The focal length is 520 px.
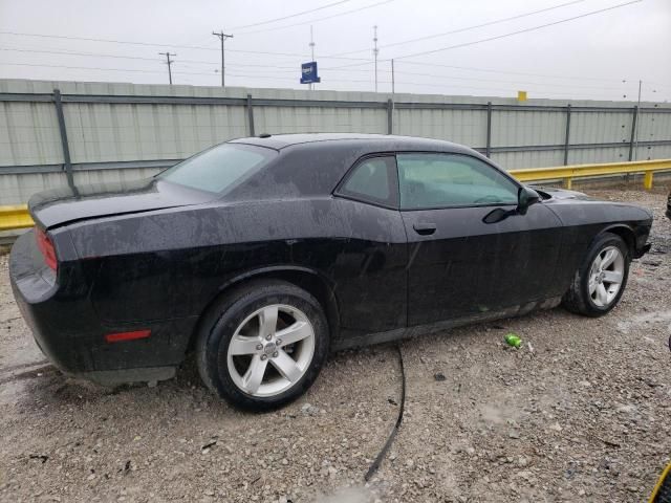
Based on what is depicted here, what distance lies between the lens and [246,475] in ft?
8.15

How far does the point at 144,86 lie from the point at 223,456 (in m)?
7.57

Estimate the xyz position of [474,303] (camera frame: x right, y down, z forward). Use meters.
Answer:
(0.97, 0.36, 3.65)

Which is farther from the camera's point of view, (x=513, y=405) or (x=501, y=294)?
(x=501, y=294)

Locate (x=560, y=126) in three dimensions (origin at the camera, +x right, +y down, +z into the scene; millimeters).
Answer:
(6217, -3464, 14422)

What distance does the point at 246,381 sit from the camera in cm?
286

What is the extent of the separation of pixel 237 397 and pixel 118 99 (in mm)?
7153

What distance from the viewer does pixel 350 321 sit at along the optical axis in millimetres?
3178

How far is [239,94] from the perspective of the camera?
380 inches

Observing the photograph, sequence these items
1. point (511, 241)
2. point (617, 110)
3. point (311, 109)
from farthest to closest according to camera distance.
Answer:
point (617, 110), point (311, 109), point (511, 241)

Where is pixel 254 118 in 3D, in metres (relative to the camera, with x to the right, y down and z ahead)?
(-1.54, -2.51, 9.86)

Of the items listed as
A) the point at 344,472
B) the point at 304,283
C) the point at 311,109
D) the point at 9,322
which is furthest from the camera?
the point at 311,109

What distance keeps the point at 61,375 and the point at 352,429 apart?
198cm

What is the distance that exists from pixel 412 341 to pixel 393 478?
1.57 m

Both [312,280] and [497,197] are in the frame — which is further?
[497,197]

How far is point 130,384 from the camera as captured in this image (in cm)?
326

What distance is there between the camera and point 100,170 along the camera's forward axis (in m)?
8.52

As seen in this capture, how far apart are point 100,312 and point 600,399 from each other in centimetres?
289

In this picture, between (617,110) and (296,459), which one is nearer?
(296,459)

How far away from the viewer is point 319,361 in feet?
10.1

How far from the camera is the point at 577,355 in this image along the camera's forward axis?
3779mm

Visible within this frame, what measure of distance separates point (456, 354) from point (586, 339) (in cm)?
112

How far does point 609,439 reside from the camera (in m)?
2.79
